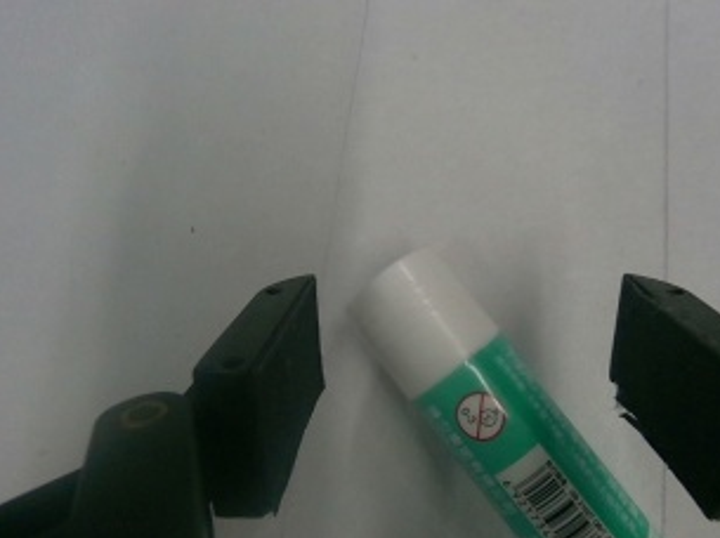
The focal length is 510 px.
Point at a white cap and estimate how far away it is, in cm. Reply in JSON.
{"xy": [423, 322], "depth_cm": 10.7}
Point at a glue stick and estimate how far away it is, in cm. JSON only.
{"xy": [567, 508], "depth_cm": 9.9}
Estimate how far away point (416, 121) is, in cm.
14.6
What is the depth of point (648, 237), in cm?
14.0
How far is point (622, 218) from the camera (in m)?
0.14
